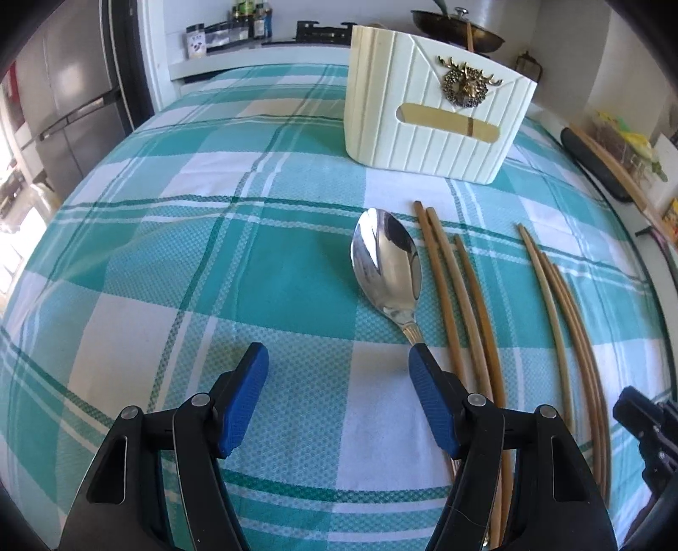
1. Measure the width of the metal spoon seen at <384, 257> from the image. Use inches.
1.4 in
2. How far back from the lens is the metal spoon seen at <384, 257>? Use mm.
136 mm
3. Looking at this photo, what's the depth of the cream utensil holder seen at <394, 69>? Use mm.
138 mm
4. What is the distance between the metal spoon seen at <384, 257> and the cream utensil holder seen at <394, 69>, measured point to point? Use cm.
13.8 cm
